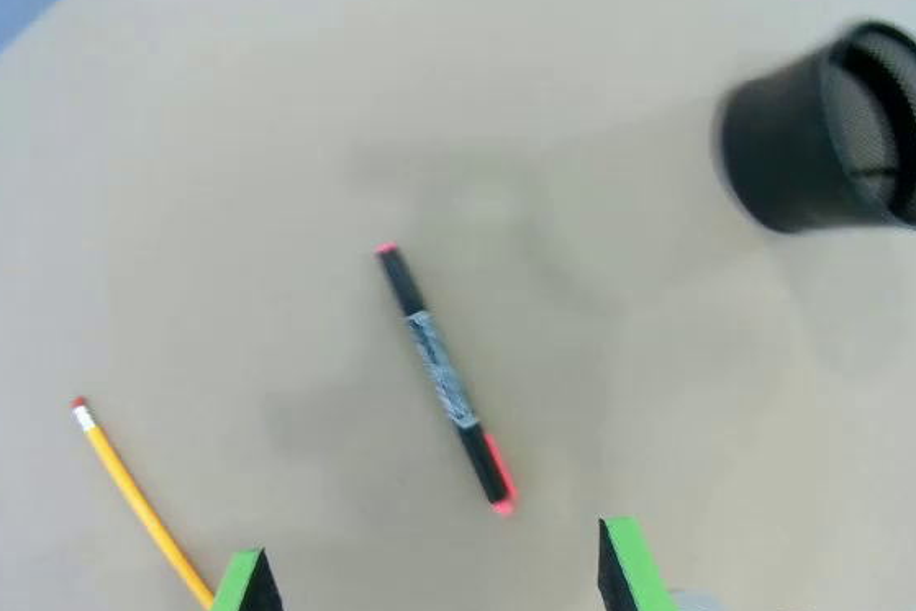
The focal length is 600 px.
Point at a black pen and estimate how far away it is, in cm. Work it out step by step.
Location: (479, 443)
Opposite edges: (381, 246), (512, 512)
Size in the image = √((512 − 381)² + (512 − 246)²) = 297 px
Real size ≈ 13.9 cm
Depth = focal length × real size / size in the image = 600 × 13.9 / 297 = 28.1 cm
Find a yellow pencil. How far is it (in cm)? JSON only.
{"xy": [97, 438], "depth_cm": 27.9}
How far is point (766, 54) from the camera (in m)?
0.242
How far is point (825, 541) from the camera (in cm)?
28.9
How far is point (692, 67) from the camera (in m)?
0.245
